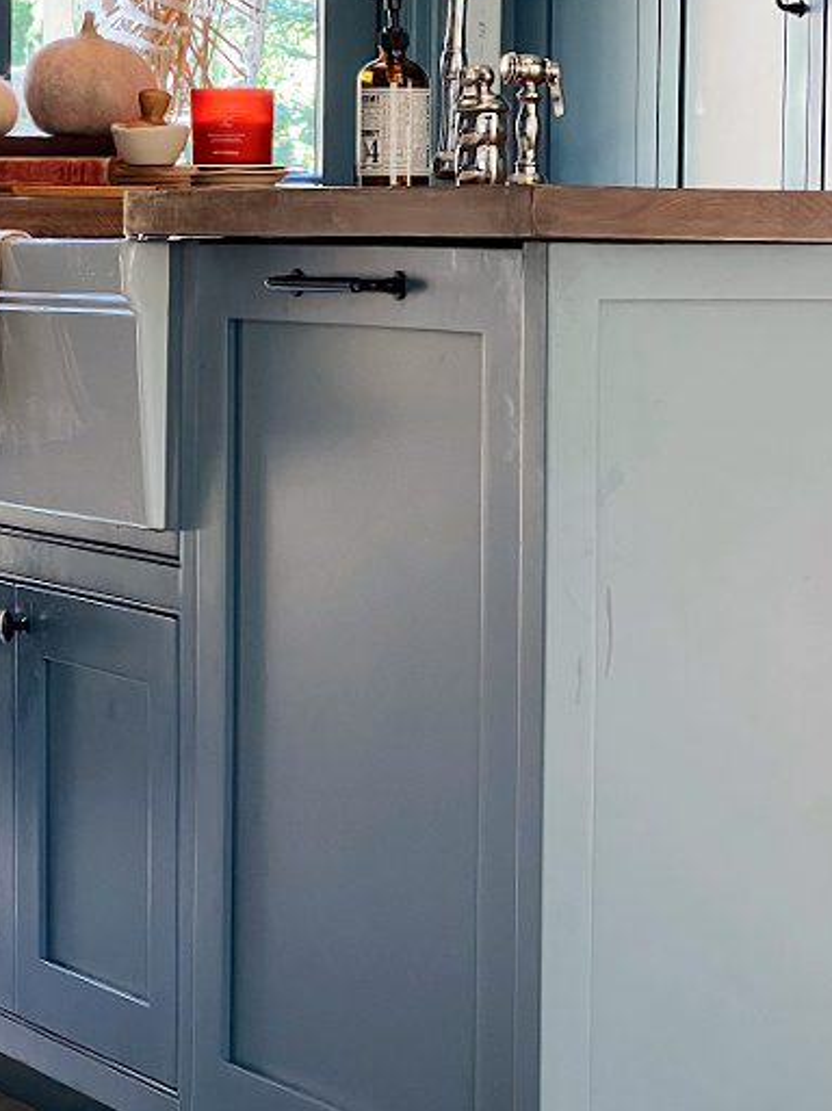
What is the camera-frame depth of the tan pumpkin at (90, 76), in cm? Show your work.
Opposite edges: (33, 125), (136, 49)
True span across the line of sight ≈ 13.6 cm
Span in the image = √((136 - 33)² + (125 - 49)²) = 128 px
Focal length ≈ 2820 px
Distance = focal length · true span / span in the image = 2820 · 13.6 / 128 = 299.6 cm
